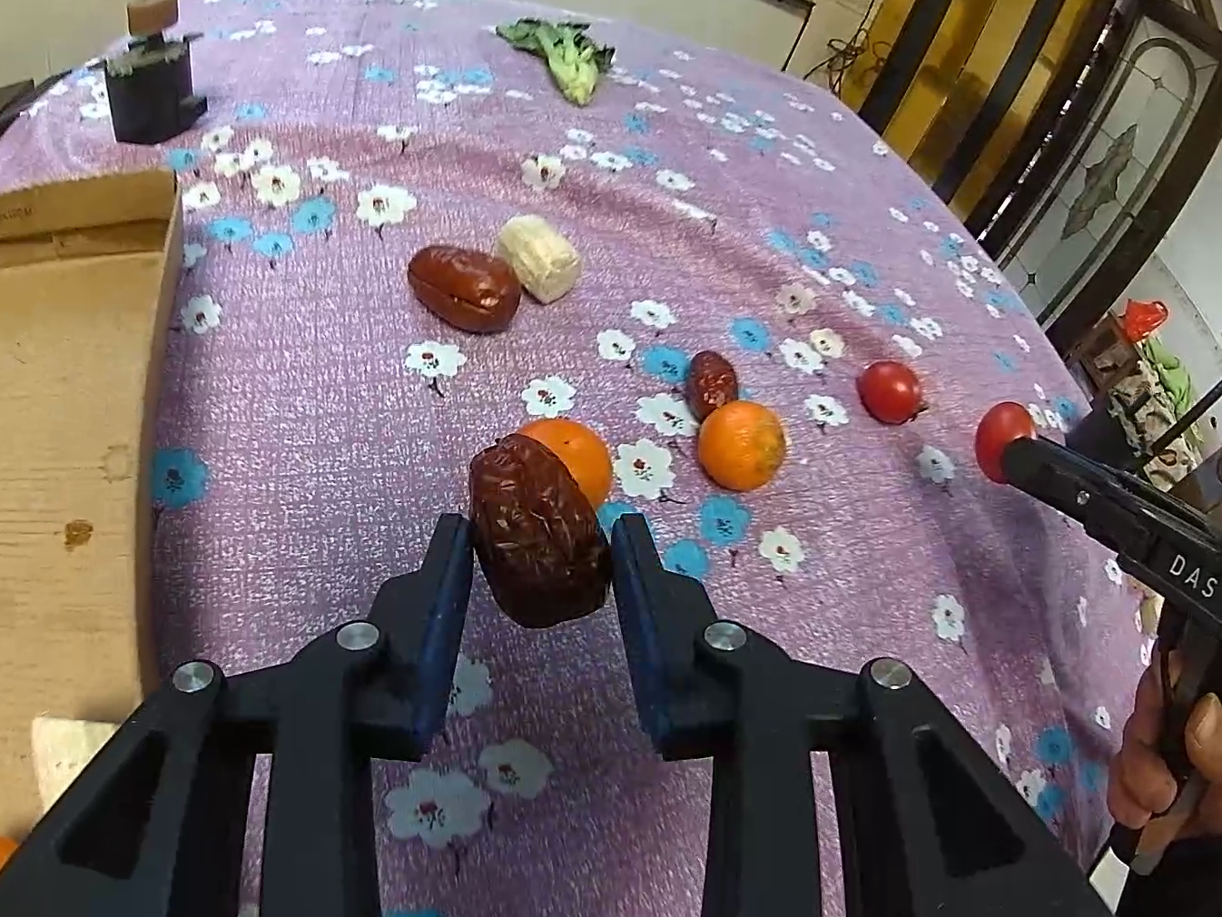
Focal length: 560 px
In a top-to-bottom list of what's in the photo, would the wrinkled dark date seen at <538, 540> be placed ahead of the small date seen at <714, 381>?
No

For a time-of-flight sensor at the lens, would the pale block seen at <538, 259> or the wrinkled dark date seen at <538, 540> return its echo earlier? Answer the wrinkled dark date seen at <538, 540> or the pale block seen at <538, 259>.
The wrinkled dark date

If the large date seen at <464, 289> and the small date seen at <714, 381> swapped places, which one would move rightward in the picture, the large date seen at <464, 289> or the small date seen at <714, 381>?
The large date

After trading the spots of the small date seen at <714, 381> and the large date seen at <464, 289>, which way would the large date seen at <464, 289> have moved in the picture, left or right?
Right

